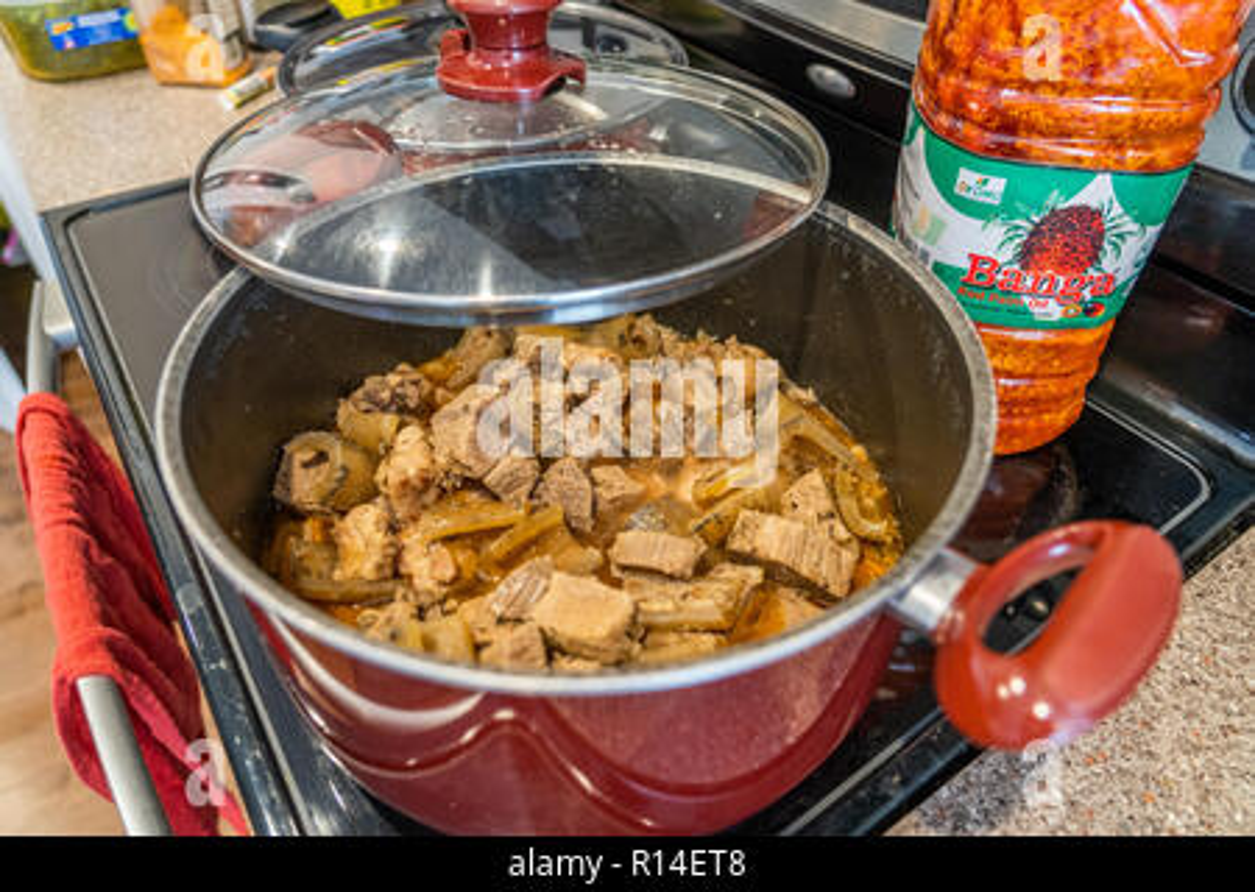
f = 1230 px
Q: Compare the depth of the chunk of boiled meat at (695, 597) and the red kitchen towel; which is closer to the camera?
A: The chunk of boiled meat
